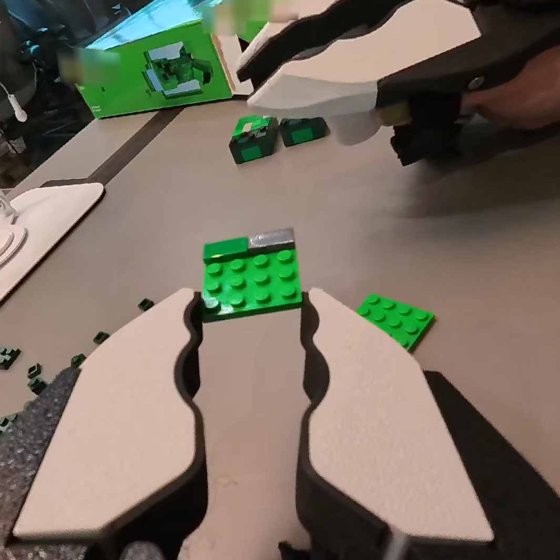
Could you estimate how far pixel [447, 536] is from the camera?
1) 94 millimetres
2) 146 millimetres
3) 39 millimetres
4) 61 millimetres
4) 61 millimetres
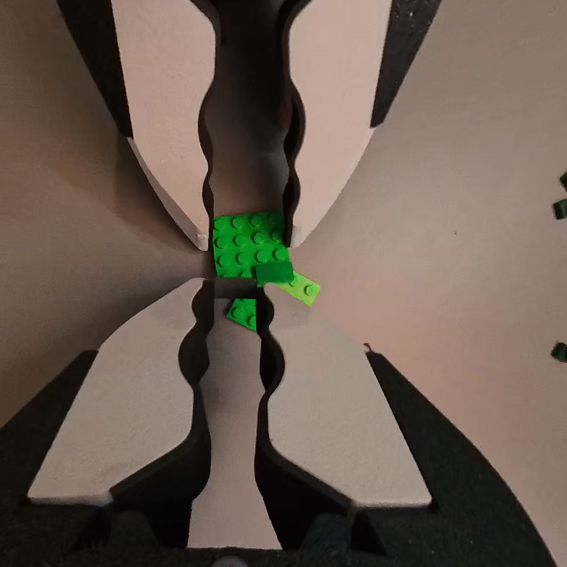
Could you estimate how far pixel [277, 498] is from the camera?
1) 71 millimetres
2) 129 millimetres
1) 71 millimetres
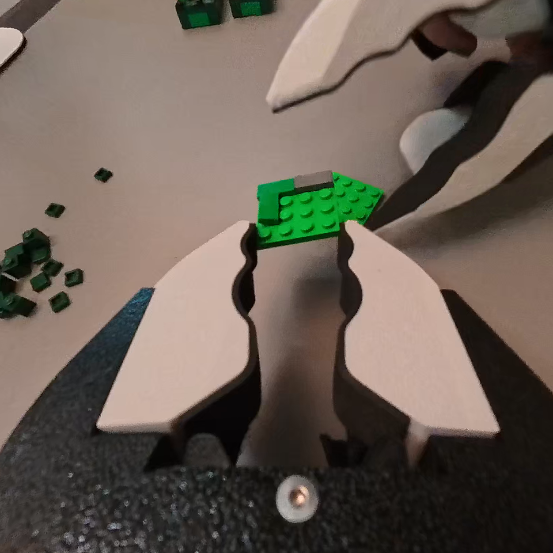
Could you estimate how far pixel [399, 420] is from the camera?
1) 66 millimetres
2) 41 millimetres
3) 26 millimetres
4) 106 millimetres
1) 66 millimetres
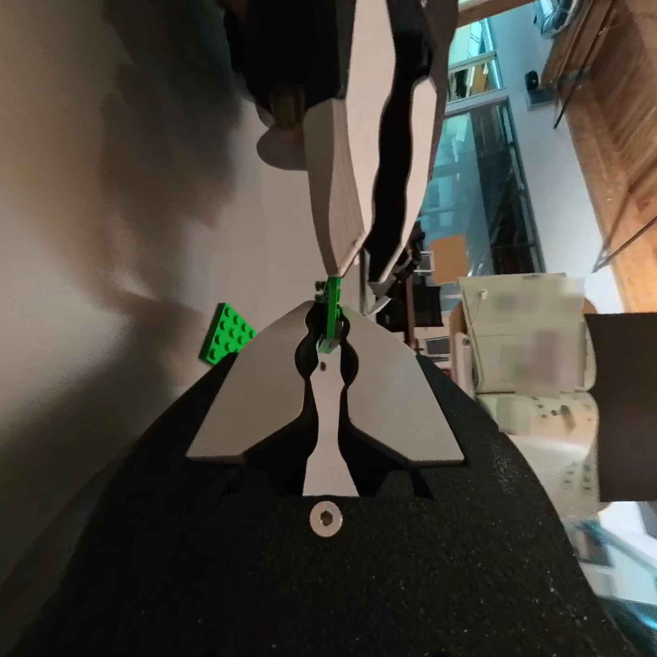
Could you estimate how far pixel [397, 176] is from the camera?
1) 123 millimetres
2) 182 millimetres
1) 123 millimetres
